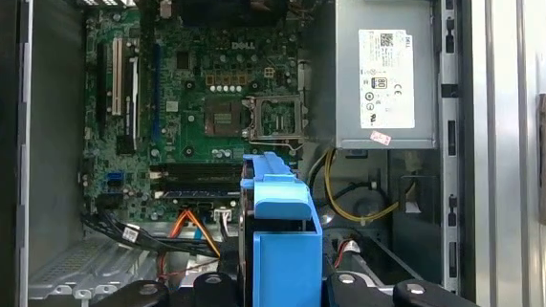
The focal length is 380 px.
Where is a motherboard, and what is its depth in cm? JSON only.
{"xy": [184, 98], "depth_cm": 43.4}
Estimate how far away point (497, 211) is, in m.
0.455
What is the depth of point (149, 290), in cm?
10.7
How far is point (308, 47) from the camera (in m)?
0.422
